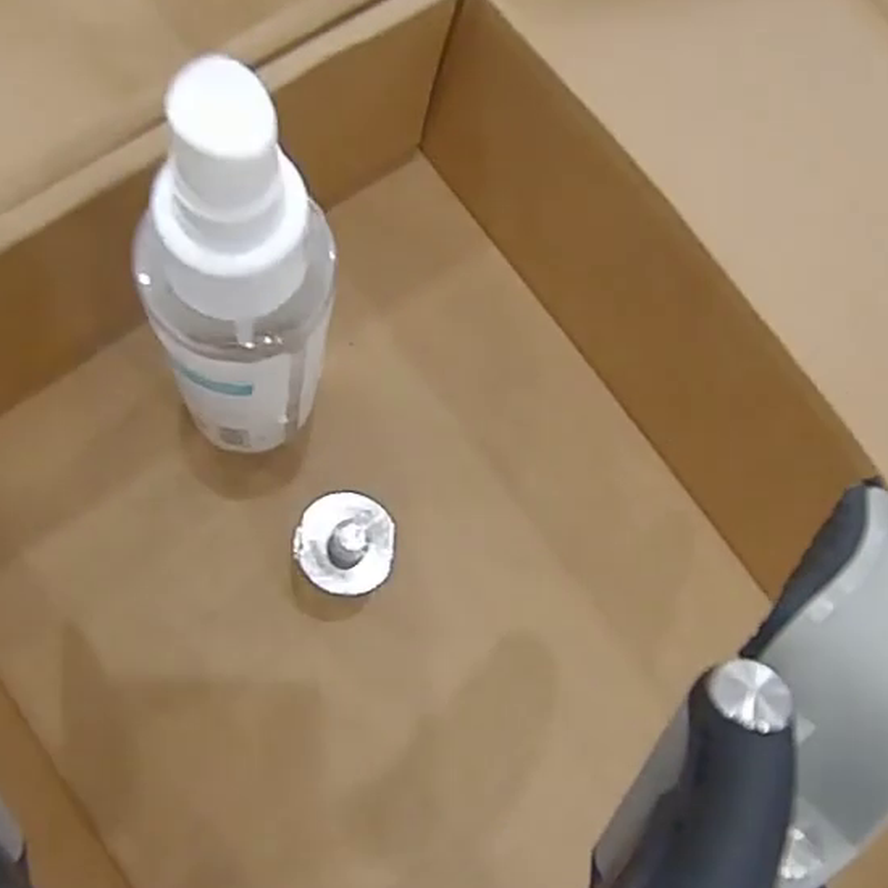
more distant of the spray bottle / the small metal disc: the small metal disc
